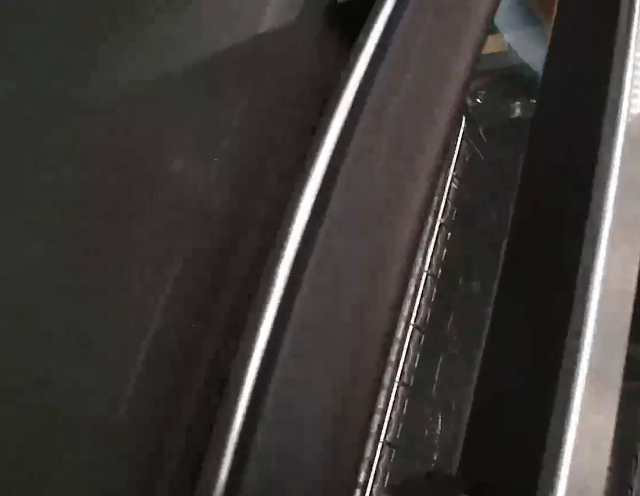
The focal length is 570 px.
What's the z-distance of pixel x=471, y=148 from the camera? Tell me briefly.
Measured from the camera, pixel x=471, y=148 is 28.5 cm away.
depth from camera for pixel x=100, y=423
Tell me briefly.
The distance between the lens and pixel x=100, y=423 is 25.6 cm.
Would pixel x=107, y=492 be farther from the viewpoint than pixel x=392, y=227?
Yes.
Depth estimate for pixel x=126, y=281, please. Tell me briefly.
Seen from the camera, pixel x=126, y=281 lies at a depth of 27.1 cm.
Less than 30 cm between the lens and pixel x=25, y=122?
Yes.
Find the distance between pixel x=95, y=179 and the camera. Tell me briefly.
The range from the camera to pixel x=95, y=179 is 26.4 cm.
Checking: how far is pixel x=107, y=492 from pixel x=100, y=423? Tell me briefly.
Pixel x=107, y=492 and pixel x=100, y=423 are 3.3 cm apart.
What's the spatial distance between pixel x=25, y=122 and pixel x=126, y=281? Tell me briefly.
The straight-line distance between pixel x=25, y=122 and pixel x=126, y=281 is 7.8 cm.
